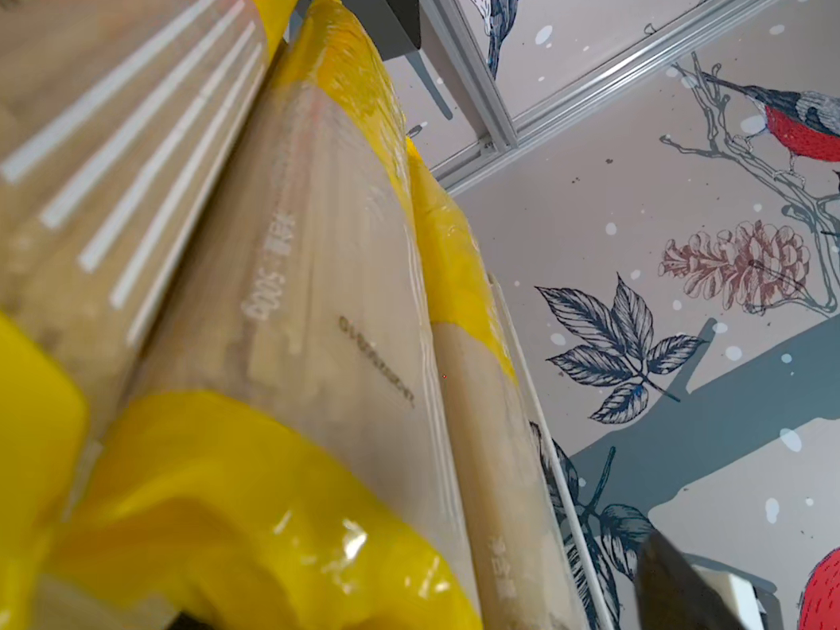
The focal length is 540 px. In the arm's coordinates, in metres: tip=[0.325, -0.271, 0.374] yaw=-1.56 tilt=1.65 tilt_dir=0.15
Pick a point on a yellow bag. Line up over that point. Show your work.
Yellow bag: at (344, 561)
Spot straight below the gripper: (439, 563)
Gap right in the image ≈ -0.018 m
Gap up in the image ≈ -0.013 m
Image right, in the arm's axes = (cos(yaw), sin(yaw)) = (cos(-1.56), sin(-1.56)) = (0.011, -1.000)
Image up, in the arm's axes = (-sin(yaw), cos(yaw)) = (1.000, 0.011)
Move = gap right * image right + gap up * image up = -0.018 * (0.011, -1.000) + (-0.013) * (1.000, 0.011) = (-0.013, 0.018) m
Target = tip + move = (0.325, -0.271) + (-0.013, 0.018) = (0.312, -0.253) m
Length of the move = sqrt((-0.013)^2 + 0.018^2) = 0.022 m
Lined up before moving (within 0.02 m)? 0.022 >= 0.02, so no
